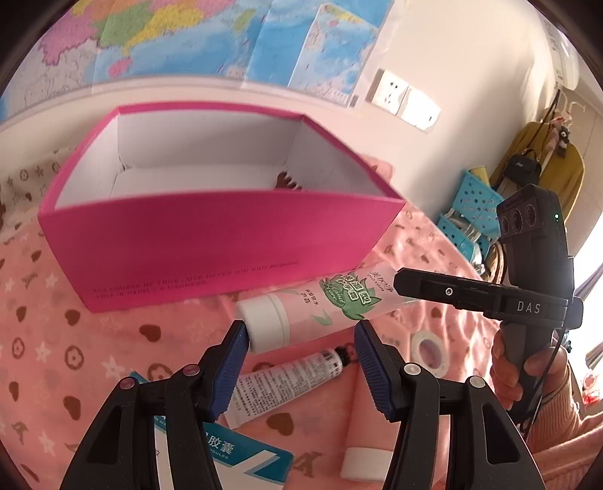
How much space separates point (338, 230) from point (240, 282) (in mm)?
94

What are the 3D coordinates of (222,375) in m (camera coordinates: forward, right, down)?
(0.074, -0.029, 0.041)

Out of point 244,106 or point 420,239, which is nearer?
point 244,106

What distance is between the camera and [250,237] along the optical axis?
0.505 feet

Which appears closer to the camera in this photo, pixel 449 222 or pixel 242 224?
pixel 242 224

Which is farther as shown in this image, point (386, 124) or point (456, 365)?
point (386, 124)

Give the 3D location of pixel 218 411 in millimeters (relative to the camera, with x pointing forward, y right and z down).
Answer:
(62, -28, 48)

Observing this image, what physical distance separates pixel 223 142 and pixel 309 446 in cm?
37.7

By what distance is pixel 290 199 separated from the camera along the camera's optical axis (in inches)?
5.60

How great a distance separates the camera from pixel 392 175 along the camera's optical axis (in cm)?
56.8

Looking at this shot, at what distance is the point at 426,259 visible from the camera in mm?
346

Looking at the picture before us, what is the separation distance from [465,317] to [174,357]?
0.35 metres

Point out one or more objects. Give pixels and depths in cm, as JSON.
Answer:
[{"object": "black cap", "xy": [342, 356], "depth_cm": 16.8}, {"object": "open magenta box", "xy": [226, 241], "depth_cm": 14.7}]

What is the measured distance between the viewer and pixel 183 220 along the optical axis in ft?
0.39

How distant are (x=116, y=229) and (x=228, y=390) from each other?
0.10 metres

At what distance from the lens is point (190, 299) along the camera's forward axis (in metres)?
0.18

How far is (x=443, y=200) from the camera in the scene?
0.77 m

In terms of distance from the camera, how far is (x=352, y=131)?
42.0cm
